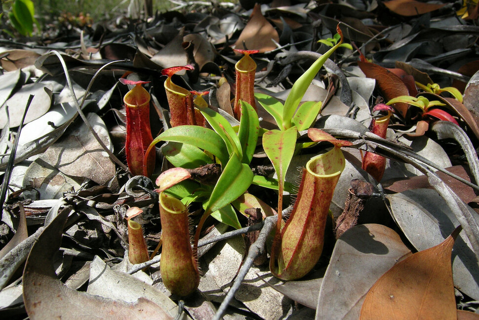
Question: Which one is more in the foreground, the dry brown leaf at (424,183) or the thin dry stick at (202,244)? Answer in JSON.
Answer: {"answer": "thin dry stick"}

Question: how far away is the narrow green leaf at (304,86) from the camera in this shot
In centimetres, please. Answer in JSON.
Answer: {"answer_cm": 31.1}

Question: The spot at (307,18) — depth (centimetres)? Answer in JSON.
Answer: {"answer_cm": 52.9}

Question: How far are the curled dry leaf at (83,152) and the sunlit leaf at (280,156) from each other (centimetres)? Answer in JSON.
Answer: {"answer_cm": 17.6}

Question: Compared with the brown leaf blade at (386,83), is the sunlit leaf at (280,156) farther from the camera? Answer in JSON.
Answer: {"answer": false}

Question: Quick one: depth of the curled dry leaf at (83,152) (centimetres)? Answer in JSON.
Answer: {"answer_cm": 33.8}

